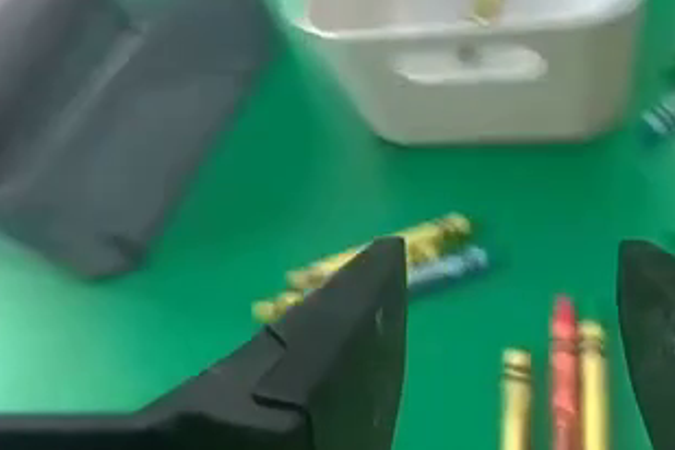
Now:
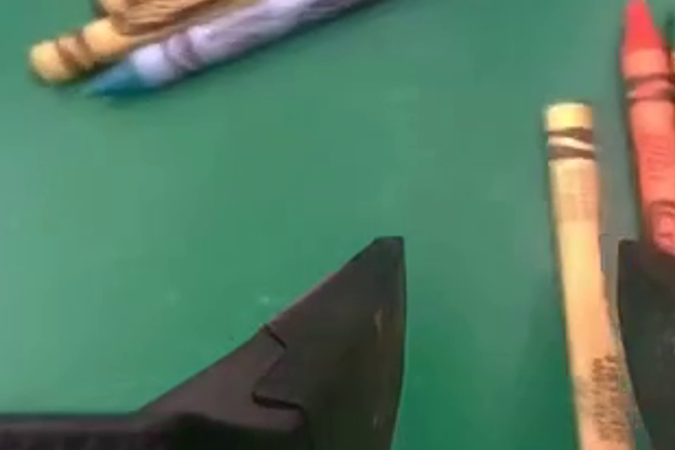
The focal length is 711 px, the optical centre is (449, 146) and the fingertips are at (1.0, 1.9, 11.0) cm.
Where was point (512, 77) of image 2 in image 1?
[491, 335]
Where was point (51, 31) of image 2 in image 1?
[262, 295]
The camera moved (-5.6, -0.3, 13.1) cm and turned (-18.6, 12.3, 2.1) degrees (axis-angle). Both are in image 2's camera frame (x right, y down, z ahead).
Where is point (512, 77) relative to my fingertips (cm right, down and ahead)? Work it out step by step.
In image 1: (491, 335)
Lens distortion: small
Corrected for the turn = (491, 335) rotated by (18.6, -12.3, -2.1) degrees = (340, 101)
Shift in x = 340 - 512 = -172 px
Pixels from centre = 340 - 449 = -109 px
Depth = (focal length * move right - pixels from centre * move ahead) / shift = (711 * (-5.6) - (-109) * 13.1) / (-172) = (-3981.6 - (-1427.9)) / (-172) = -2553.7 / (-172) = 14.8 cm
Right of the camera = (x - centre x) * depth / focal length = (512 - 449) * 14.8 / 711 = 1.3 cm
Down from the camera = (y - centre y) * depth / focal length = (77 - 146) * 14.8 / 711 = -1.4 cm
Offset = (right, down, depth) - fingertips = (1.3, -1.4, 14.8) - (1.0, 1.9, 11.0) = (0.3, -3.3, 3.8) cm
Would closing now pinch that exact spot? no
